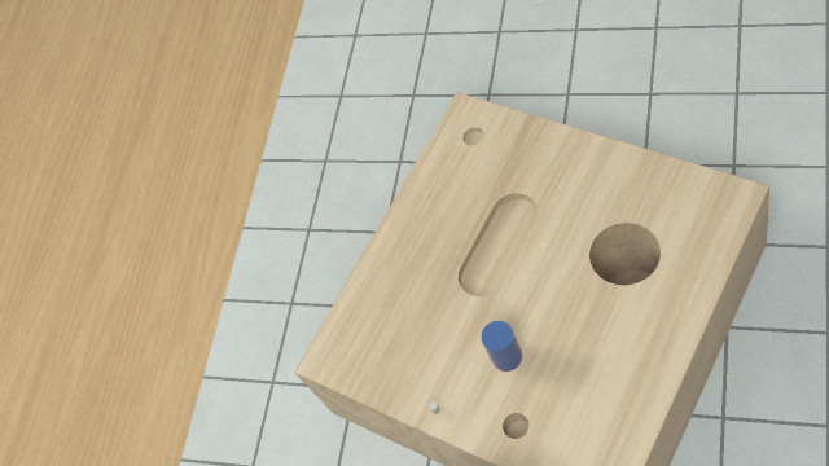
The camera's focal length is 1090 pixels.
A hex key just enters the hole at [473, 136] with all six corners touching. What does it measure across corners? 0.014 m
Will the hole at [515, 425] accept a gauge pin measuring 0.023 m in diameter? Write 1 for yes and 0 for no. 0
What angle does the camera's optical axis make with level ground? 58 deg
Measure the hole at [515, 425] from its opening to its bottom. 0.013 m
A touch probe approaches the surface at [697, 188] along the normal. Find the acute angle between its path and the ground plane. 90 deg
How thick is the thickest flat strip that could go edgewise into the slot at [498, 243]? 0.028 m
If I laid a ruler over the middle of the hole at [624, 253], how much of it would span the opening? 0.040 m
